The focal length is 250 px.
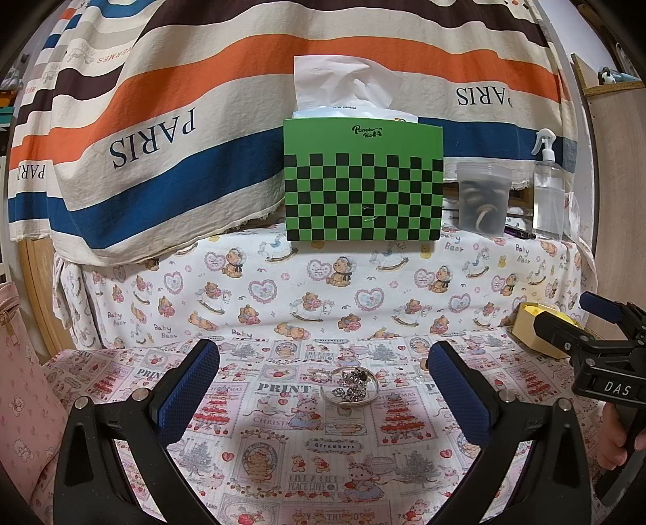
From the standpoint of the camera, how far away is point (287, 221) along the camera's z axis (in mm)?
253

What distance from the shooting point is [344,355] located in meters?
0.285

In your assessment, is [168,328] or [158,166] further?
[168,328]

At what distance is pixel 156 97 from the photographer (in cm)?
19.6

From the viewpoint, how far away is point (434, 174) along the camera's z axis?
233mm

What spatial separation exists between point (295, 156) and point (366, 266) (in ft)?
0.485

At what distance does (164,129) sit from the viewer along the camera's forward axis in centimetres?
22.2

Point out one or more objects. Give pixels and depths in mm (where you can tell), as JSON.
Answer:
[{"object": "spray bottle", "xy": [547, 190]}, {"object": "pink bag", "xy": [20, 384]}, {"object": "green checkered tissue box", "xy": [363, 182], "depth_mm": 238}, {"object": "small clear glass dish", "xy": [350, 391]}, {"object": "lidded clear tub", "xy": [483, 198]}]

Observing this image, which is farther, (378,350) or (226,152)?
(378,350)

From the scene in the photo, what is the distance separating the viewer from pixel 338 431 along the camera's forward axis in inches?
6.93

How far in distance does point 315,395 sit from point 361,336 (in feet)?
0.408

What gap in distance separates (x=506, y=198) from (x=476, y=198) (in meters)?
0.055

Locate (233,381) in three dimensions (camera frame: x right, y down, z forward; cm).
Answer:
(-9.3, 11.9, 23.3)

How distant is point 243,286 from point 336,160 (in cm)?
18.3

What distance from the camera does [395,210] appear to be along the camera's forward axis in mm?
248

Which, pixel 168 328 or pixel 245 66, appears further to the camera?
pixel 168 328

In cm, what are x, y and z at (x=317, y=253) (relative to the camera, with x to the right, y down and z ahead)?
(-0.5, -1.9, 28.4)

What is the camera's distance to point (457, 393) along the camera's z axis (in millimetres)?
74
